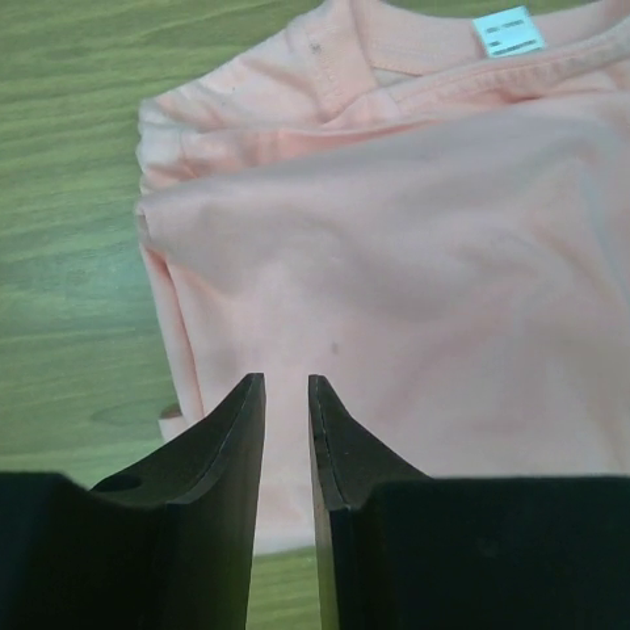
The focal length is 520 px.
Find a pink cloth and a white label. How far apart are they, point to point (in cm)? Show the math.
Pink cloth: at (383, 209), depth ≈ 21.5 cm
White label: at (508, 32), depth ≈ 22.0 cm
Gap in the image plane ≈ 9.6 cm
Depth gap = 22.0 − 21.5 = 0.5 cm
Straight-line distance = √(gap in the image plane² + depth gap²) = √(9.6² + 0.5²) = 9.6 cm
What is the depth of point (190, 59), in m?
0.22
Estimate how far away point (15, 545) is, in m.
0.03
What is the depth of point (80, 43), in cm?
22.1
